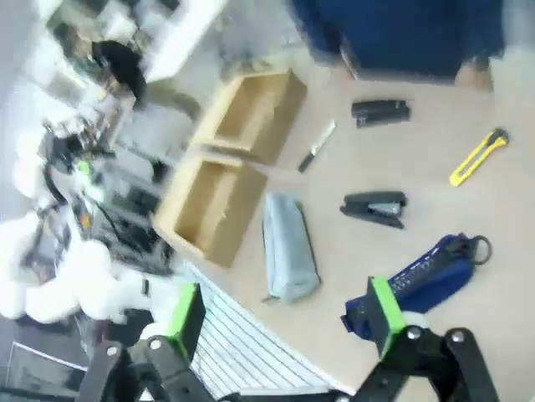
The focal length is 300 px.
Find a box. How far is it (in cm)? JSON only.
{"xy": [209, 204], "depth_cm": 85.7}
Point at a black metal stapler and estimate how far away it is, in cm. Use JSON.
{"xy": [379, 207], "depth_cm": 50.4}
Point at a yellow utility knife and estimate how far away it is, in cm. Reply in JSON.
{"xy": [498, 138], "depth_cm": 39.7}
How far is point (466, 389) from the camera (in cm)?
6.9
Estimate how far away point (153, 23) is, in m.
3.727
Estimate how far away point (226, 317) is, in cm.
86.9
